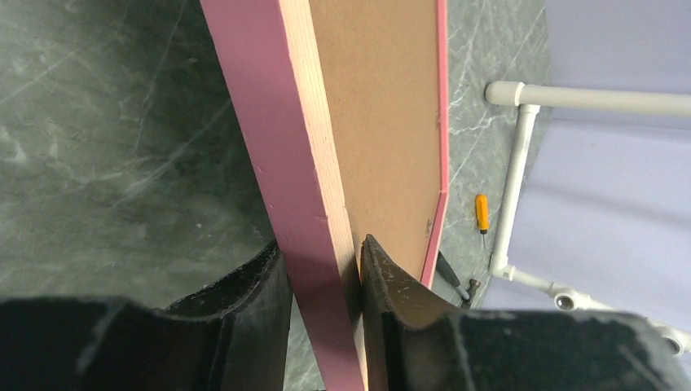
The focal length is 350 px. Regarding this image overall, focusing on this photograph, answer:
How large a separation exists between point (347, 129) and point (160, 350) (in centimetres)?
11.8

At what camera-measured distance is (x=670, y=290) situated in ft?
2.273

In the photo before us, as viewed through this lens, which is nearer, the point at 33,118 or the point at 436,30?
the point at 33,118

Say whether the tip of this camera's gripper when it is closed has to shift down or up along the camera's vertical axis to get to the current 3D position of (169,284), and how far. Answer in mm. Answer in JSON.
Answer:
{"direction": "down", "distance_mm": 37}

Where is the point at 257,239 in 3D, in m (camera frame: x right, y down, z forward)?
(-0.064, 0.031, 0.262)

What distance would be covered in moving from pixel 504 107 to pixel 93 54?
0.601 metres

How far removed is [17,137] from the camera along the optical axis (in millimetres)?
149

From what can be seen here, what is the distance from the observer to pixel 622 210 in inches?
30.72

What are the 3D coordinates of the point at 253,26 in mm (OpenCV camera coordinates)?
(-21, -40, 81)

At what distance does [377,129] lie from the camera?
0.187m

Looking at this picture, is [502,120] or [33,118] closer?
[33,118]

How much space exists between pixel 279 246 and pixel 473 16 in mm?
446

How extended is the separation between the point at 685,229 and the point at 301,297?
92.6 centimetres

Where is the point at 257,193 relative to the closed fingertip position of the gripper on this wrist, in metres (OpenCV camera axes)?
(-0.056, -0.020, 0.102)

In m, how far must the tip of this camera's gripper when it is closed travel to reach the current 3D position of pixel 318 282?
0.033

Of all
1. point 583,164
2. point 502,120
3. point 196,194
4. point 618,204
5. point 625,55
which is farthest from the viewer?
point 583,164

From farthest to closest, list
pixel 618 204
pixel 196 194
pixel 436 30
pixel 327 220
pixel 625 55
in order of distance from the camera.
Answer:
1. pixel 618 204
2. pixel 625 55
3. pixel 436 30
4. pixel 196 194
5. pixel 327 220

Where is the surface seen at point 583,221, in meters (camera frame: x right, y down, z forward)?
(0.558, 0.055, 0.812)

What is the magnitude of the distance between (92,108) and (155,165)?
0.132 ft

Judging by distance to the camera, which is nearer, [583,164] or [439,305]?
[439,305]

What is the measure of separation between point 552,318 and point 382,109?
0.564 feet

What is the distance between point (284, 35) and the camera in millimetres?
80

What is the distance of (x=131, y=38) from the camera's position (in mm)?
171

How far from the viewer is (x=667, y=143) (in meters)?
0.780

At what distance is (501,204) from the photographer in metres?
0.719

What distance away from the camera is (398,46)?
0.721 feet

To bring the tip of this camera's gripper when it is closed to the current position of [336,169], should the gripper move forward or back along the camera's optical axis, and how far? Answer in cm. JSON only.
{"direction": "back", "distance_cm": 4.2}
